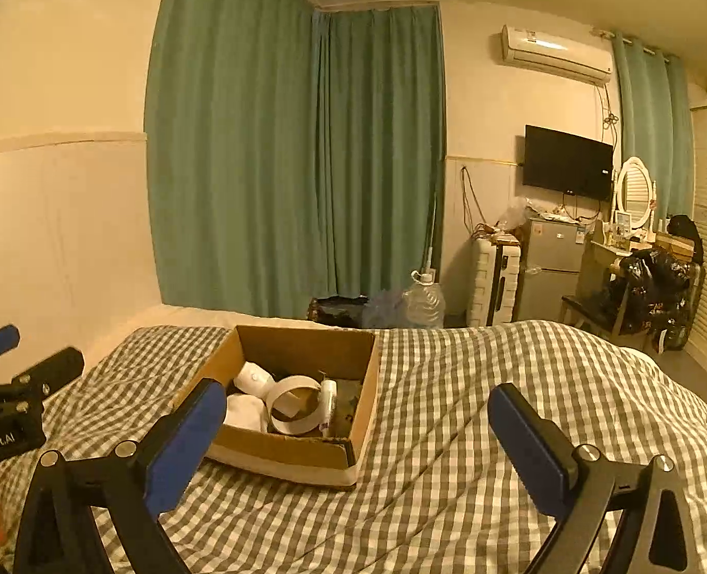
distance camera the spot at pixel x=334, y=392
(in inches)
Looks like 14.9 in.

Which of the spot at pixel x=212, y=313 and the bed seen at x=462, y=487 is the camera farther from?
I think the spot at pixel x=212, y=313.

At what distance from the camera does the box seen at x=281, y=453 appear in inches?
That's 11.5 in.

